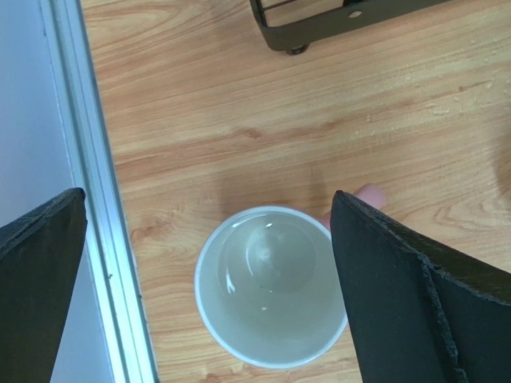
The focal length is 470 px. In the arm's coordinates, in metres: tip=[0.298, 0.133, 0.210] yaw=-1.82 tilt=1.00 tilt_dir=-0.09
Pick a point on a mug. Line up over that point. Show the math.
Mug: at (271, 285)
Spot straight below the gripper: (274, 201)
Gap right in the image ≈ 0.000 m
Gap up in the image ≈ -0.059 m
Image right, in the arm's axes = (cos(yaw), sin(yaw)) = (cos(-1.82), sin(-1.82)) = (-0.247, -0.969)
Image up, in the arm's axes = (-sin(yaw), cos(yaw)) = (0.969, -0.247)
Move = gap right × image right + gap up × image up = 0.000 × (-0.247, -0.969) + (-0.059) × (0.969, -0.247) = (-0.057, 0.015) m
New position = tip + move = (0.298, 0.133) + (-0.057, 0.015) = (0.241, 0.148) m
Length of the move = √((-0.057)² + 0.015²) = 0.059 m
Lined up before moving (within 0.02 m)? 0.059 ≥ 0.02, so no
